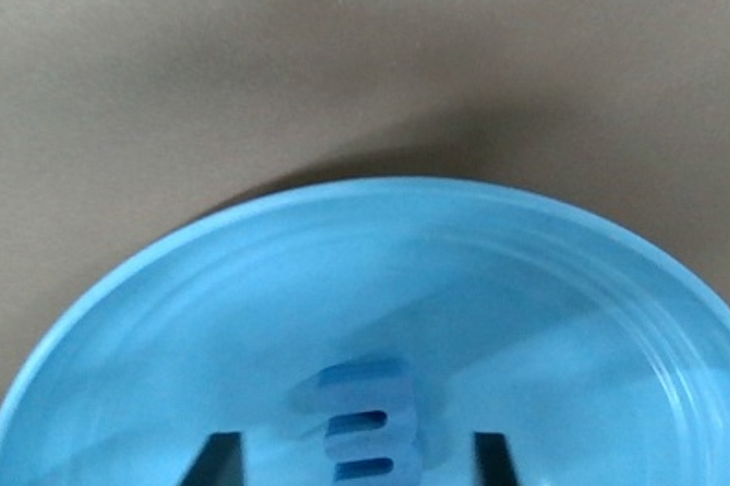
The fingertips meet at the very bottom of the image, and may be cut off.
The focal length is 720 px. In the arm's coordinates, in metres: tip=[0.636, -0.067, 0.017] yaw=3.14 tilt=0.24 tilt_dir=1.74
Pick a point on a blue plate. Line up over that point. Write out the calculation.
Blue plate: pixel (540, 328)
Going straight down, the gripper lands at: (356, 441)
Gap right in the picture ~ 0.046 m
Gap up in the picture ~ 0.024 m
Picture right, in the arm's axes = (cos(yaw), sin(yaw)) = (cos(3.14), sin(3.14)) = (-1.000, 0.002)
Picture up, in the arm's axes = (-sin(yaw), cos(yaw)) = (-0.002, -1.000)
Move = gap right * picture right + gap up * picture up = 0.046 * (-1.000, 0.002) + 0.024 * (-0.002, -1.000) = (-0.046, -0.024) m
Target = tip + move = (0.636, -0.067) + (-0.046, -0.024) = (0.590, -0.091) m
Distance to move = sqrt((-0.046)**2 + (-0.024)**2) = 0.052 m
Lined up to begin with (within 0.02 m)? 0.052 >= 0.02, so no
